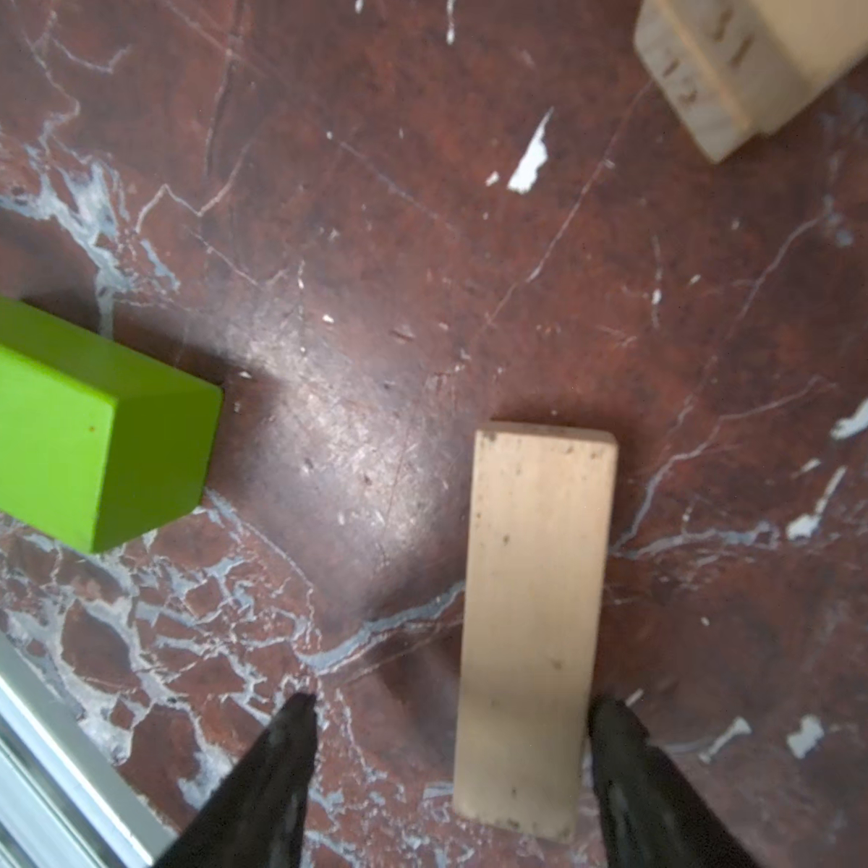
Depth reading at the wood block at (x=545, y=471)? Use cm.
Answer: About 8.6 cm
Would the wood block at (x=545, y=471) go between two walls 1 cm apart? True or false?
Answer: False
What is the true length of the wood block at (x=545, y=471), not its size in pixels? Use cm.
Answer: About 7.7 cm
